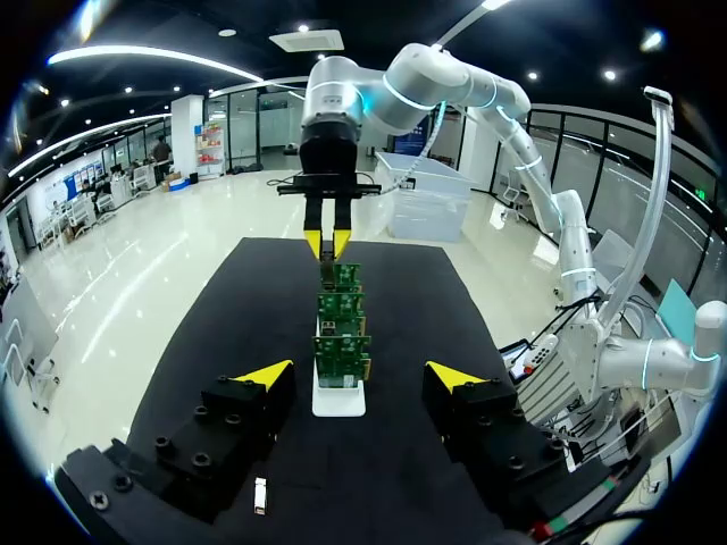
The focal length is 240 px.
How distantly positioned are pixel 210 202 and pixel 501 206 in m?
5.754

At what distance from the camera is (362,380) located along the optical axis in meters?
0.371

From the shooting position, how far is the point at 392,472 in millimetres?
243

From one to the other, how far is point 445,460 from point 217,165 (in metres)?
6.359

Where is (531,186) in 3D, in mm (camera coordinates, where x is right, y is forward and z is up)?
(491, 551, 267)

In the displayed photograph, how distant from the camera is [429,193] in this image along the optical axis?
89.45 inches

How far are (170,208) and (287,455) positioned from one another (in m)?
4.710

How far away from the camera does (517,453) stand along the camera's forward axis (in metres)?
0.041

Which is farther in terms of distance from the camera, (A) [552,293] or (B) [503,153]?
(B) [503,153]

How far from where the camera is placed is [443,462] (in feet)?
0.831

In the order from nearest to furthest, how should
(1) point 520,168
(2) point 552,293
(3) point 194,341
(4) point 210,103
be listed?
1. (3) point 194,341
2. (1) point 520,168
3. (2) point 552,293
4. (4) point 210,103

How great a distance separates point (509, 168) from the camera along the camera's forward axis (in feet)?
14.208

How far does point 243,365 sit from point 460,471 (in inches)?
15.52

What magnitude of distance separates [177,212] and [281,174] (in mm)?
2526

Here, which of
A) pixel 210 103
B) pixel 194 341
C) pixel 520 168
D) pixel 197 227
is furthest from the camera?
pixel 210 103

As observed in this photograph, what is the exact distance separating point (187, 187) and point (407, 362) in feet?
19.899

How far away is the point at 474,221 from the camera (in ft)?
10.936

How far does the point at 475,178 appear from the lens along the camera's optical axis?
15.788ft

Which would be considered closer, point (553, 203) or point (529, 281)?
point (553, 203)

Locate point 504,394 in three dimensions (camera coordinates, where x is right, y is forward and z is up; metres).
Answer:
(0.049, 0.067, -0.042)

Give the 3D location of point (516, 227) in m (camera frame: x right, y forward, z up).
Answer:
(2.618, 3.518, 0.849)

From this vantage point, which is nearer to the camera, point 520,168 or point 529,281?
point 520,168

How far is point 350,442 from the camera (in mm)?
280
